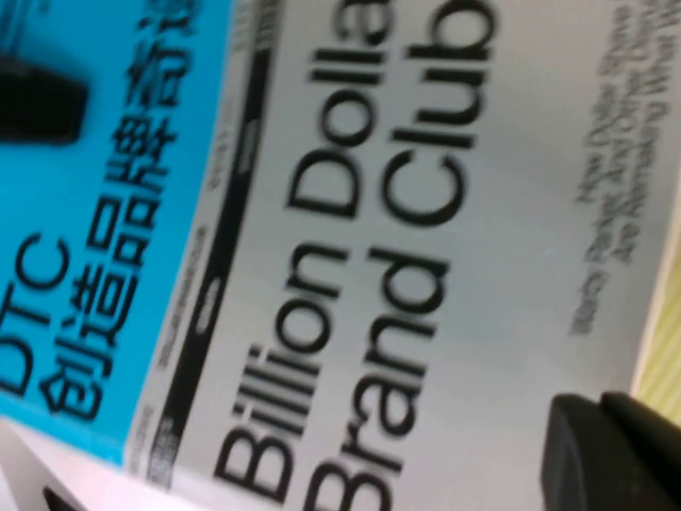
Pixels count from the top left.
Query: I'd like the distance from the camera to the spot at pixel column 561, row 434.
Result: approximately 10.9 cm
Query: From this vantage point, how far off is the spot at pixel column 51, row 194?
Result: approximately 20.0 cm
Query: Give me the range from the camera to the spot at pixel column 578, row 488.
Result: approximately 9.3 cm
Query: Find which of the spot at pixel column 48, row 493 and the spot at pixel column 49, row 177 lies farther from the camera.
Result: the spot at pixel column 48, row 493
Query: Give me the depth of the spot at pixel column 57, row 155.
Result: approximately 20.0 cm
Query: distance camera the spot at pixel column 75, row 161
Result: approximately 19.8 cm
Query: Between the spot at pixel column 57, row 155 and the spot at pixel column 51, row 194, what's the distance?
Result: approximately 1.2 cm
